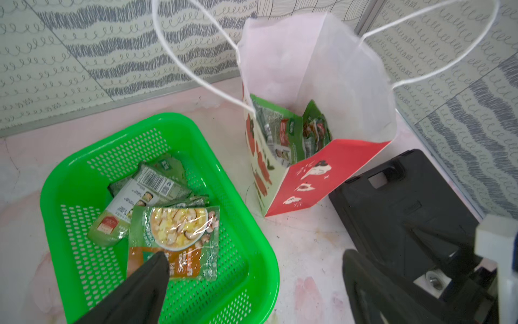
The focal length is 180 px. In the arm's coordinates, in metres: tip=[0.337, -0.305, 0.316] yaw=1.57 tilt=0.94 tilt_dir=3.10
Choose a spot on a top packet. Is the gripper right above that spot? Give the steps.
Top packet: pixel (179, 233)
Spot straight below the gripper: (247, 257)
Gap right in the picture ≈ -0.122 m
Gap up in the picture ≈ 0.037 m
Picture right, in the arm's axes = (cos(yaw), sin(yaw)) = (cos(1.57), sin(1.57)) = (0.001, 1.000)
Picture up, in the arm's axes = (-sin(yaw), cos(yaw)) = (-1.000, 0.001)
Move = gap right × picture right + gap up × picture up = -0.122 × (0.001, 1.000) + 0.037 × (-1.000, 0.001) = (-0.037, -0.122) m
Target = tip + move = (0.337, -0.305) + (-0.037, -0.122) = (0.300, -0.427) m
Distance to move = √((-0.037)² + (-0.122)²) = 0.127 m
Lined up (within 0.02 m)? 0.127 ≥ 0.02, so no
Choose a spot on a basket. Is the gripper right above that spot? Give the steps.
Basket: pixel (84, 157)
Spot straight below the gripper: (247, 257)
Gap right in the picture ≈ -0.292 m
Gap up in the picture ≈ 0.148 m
Picture right, in the arm's axes = (cos(yaw), sin(yaw)) = (cos(1.57), sin(1.57)) = (0.001, 1.000)
Picture up, in the arm's axes = (-sin(yaw), cos(yaw)) = (-1.000, 0.001)
Move = gap right × picture right + gap up × picture up = -0.292 × (0.001, 1.000) + 0.148 × (-1.000, 0.001) = (-0.148, -0.292) m
Target = tip + move = (0.337, -0.305) + (-0.148, -0.292) = (0.189, -0.597) m
Distance to move = √((-0.148)² + (-0.292)²) = 0.327 m
Lined up (within 0.02 m)? 0.327 ≥ 0.02, so no
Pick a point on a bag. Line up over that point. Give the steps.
Bag: pixel (330, 171)
Spot straight below the gripper: (247, 257)
Gap right in the picture ≈ 0.101 m
Gap up in the picture ≈ 0.092 m
Picture right, in the arm's axes = (cos(yaw), sin(yaw)) = (cos(1.57), sin(1.57)) = (0.001, 1.000)
Picture up, in the arm's axes = (-sin(yaw), cos(yaw)) = (-1.000, 0.001)
Move = gap right × picture right + gap up × picture up = 0.101 × (0.001, 1.000) + 0.092 × (-1.000, 0.001) = (-0.092, 0.101) m
Target = tip + move = (0.337, -0.305) + (-0.092, 0.101) = (0.245, -0.204) m
Distance to move = √((-0.092)² + 0.101²) = 0.137 m
Lined up already (within 0.02 m)? 0.137 ≥ 0.02, so no
